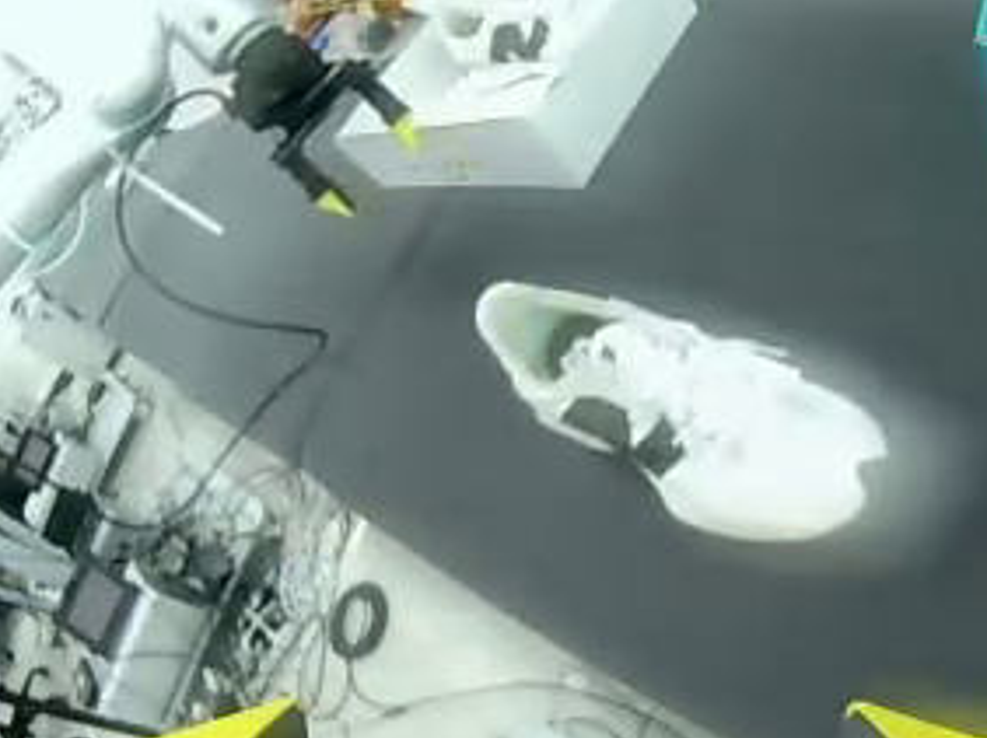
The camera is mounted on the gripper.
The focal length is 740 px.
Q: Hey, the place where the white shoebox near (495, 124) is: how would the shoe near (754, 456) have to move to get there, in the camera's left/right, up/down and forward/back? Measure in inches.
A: 7.1 to the left, then 12.4 up, then 10.0 forward
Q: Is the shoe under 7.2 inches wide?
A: Yes.
